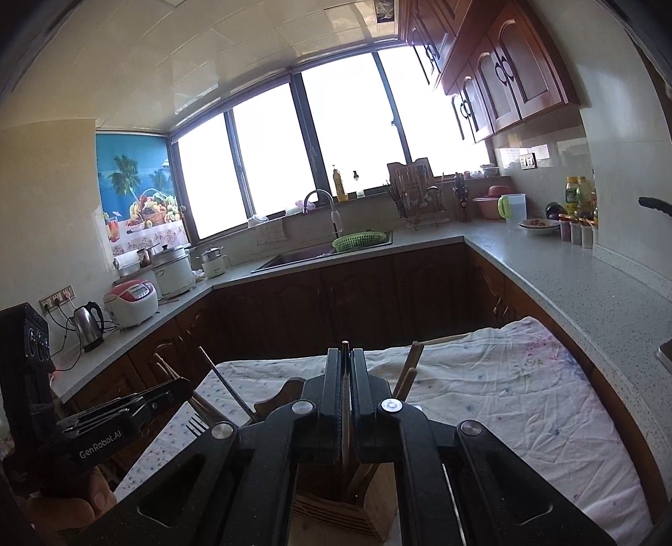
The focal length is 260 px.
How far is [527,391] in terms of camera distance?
28.0cm

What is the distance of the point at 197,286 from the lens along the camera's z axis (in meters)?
1.56

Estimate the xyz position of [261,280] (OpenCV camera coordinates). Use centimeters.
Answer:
(-40.7, 4.0, 137.5)

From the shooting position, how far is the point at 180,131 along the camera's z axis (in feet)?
6.27

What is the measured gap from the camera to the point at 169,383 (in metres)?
0.15

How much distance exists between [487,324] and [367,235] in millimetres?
726

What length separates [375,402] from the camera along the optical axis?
84 mm

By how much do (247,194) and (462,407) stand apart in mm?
2134

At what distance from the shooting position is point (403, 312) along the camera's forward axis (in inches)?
49.56

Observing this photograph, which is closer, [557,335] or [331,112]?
[557,335]

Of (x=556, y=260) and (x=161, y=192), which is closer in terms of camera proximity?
(x=556, y=260)

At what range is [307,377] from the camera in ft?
1.58

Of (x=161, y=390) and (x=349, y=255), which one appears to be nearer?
(x=161, y=390)

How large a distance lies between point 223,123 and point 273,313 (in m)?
1.75

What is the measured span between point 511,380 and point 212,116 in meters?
2.60

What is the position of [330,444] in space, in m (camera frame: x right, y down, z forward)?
(-0.002, 0.051, 0.065)

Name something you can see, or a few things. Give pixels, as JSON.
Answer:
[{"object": "thin pale stick", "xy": [345, 421]}]

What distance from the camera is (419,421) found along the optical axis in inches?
2.64
